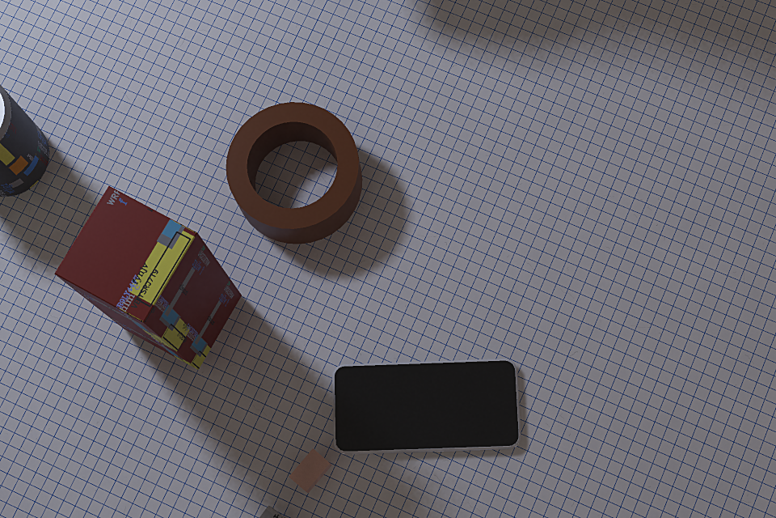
Under 2000 millimeters from the camera, the box at (150, 277)? Answer yes or no. -> yes
The phone at (426, 406) closer than 570 millimeters to the lens? Answer yes or no. -> no
Next, the distance between the block at (310, 470) and the phone at (426, 406). No need to be exact. -> 108 millimeters
Depth estimate for the block at (310, 470), please. No need to be exact. -> 1019 millimeters
